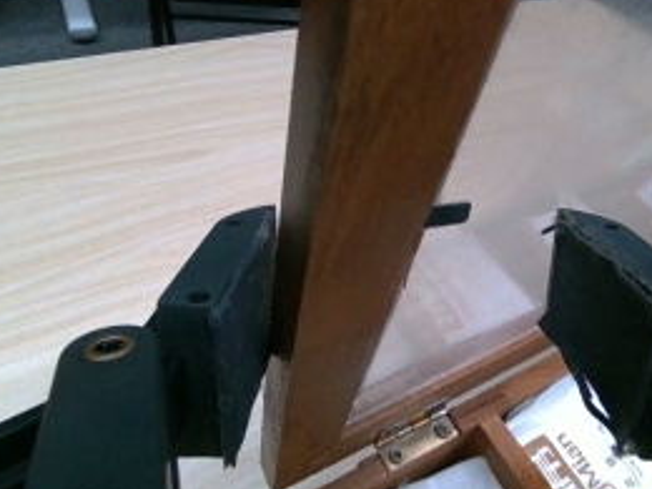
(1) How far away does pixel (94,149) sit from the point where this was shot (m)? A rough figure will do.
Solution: 0.30 m.
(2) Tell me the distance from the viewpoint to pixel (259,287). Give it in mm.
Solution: 87 mm.
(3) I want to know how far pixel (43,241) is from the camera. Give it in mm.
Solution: 253 mm.
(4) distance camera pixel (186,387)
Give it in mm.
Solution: 73 mm.
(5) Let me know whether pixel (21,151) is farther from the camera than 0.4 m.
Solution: No.
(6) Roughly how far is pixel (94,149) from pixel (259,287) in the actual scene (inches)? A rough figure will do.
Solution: 10 in.
